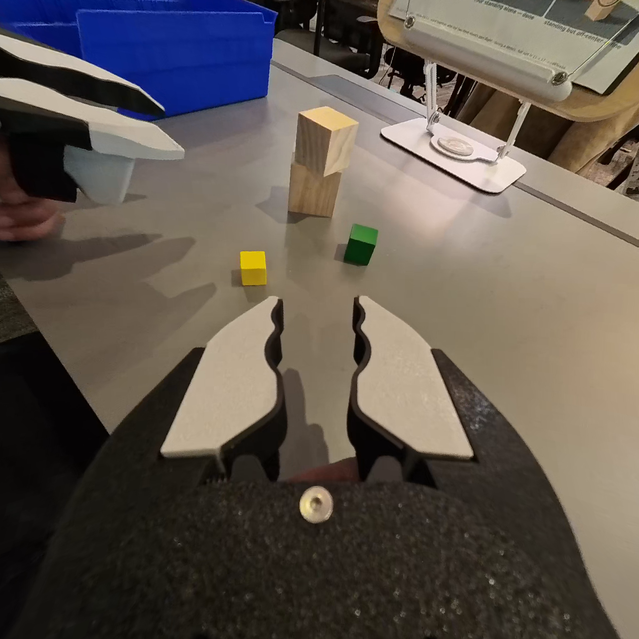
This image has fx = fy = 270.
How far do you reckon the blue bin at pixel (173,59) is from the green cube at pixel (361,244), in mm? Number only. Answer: 349
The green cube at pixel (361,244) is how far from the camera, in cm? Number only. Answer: 24.9
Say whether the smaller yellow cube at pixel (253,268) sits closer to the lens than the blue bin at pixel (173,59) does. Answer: yes
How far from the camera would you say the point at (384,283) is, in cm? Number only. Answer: 25.5
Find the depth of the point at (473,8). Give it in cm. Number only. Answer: 31.2
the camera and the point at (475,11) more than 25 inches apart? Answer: no
